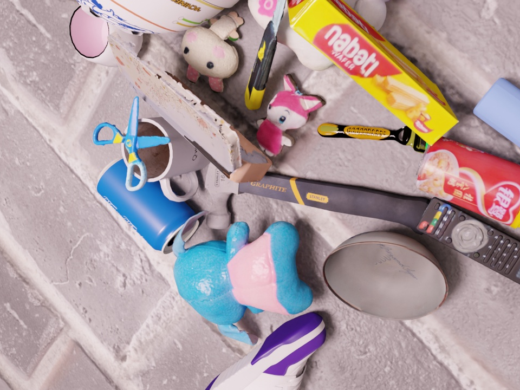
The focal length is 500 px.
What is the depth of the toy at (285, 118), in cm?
63.1
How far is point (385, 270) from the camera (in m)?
0.586
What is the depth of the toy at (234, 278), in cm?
67.9
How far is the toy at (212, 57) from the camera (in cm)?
66.5
